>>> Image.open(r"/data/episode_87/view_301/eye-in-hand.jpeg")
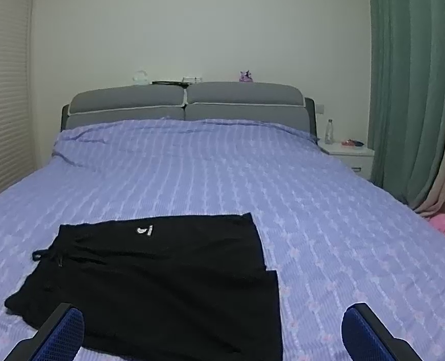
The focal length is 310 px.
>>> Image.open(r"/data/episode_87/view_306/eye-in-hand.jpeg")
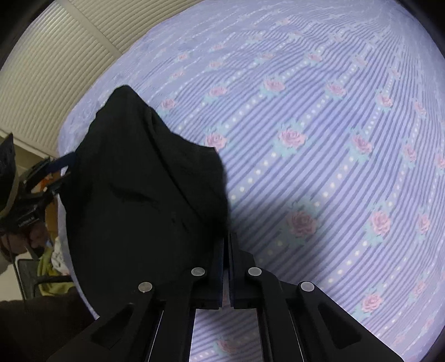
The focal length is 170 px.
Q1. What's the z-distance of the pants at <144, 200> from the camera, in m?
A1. 0.14 meters

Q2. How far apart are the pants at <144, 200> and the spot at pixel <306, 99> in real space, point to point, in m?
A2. 0.19 meters

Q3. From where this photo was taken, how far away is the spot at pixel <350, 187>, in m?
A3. 0.11 meters

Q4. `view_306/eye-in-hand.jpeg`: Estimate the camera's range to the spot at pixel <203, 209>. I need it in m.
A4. 0.13 meters

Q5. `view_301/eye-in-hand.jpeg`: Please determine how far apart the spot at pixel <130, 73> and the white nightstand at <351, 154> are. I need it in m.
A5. 1.89 meters

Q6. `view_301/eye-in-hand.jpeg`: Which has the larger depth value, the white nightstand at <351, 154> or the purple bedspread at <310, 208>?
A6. The white nightstand

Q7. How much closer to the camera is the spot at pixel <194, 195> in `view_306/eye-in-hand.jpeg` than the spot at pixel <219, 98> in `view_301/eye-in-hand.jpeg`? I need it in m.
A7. 2.10 meters

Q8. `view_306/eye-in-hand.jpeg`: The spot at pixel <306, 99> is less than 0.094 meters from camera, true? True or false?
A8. False

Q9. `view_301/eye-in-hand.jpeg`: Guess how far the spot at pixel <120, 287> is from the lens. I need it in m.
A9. 0.58 meters

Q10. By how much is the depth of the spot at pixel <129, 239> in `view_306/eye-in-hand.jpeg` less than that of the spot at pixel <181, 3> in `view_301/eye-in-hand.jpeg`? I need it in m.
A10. 2.11 meters

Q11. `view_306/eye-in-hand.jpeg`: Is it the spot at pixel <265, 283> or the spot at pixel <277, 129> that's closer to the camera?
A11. The spot at pixel <265, 283>

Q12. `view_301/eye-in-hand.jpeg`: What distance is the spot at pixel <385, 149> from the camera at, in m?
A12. 2.20 meters

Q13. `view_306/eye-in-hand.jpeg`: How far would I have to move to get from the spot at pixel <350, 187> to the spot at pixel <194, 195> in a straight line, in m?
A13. 0.13 meters

